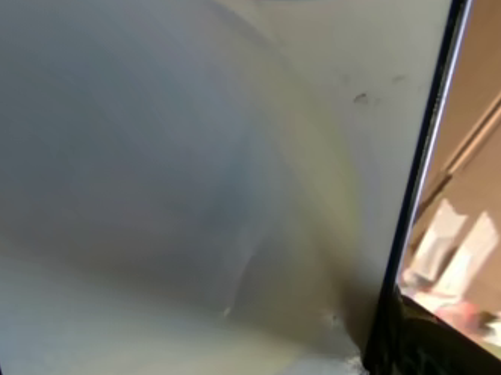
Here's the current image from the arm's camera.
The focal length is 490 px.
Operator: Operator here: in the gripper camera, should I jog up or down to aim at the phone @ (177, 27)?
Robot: The answer is up.
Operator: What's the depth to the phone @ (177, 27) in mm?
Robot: Somewhere near 66 millimetres.
